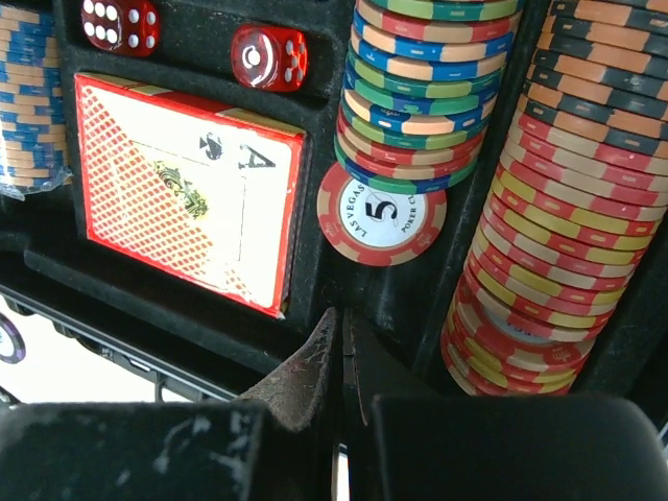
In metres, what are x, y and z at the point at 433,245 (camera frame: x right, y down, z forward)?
(0.032, -0.001, 0.143)

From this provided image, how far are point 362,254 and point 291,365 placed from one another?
5.8 cm

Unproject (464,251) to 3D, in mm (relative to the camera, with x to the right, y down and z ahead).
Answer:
(38, 0, 127)

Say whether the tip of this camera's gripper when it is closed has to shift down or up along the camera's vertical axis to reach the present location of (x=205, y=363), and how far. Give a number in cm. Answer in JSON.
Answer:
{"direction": "down", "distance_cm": 1.8}

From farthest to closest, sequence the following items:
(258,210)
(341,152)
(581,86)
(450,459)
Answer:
1. (258,210)
2. (341,152)
3. (581,86)
4. (450,459)

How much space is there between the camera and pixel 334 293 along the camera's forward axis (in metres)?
0.16

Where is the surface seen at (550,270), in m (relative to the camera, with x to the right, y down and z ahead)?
(0.050, 0.005, 0.100)

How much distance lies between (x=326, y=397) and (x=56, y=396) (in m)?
0.30

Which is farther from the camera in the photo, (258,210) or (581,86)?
(258,210)

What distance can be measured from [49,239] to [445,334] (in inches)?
6.54

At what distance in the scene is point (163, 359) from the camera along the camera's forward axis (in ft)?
0.54

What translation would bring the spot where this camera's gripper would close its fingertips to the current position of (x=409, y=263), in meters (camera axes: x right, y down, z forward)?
(0.021, -0.017, 0.001)

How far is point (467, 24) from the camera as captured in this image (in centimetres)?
9.4

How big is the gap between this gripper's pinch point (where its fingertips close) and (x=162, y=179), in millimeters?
80

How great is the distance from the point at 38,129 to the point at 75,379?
18.3cm

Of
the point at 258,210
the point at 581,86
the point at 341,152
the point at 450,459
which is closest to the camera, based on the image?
the point at 450,459

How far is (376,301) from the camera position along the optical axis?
6.16 inches

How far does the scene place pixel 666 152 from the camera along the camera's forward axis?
8.5 cm

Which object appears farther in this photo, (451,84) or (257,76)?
(257,76)

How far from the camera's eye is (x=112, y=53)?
0.16 metres

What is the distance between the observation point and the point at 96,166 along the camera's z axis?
17.2cm

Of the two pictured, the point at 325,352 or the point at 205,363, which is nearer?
the point at 325,352

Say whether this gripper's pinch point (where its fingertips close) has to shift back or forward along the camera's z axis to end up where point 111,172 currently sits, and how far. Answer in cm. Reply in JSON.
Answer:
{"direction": "forward", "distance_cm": 2.1}

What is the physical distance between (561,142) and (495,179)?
0.87 inches

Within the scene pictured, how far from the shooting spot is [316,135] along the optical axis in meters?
0.14

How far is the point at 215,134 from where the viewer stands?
14.4cm

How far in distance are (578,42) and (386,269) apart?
0.09 meters
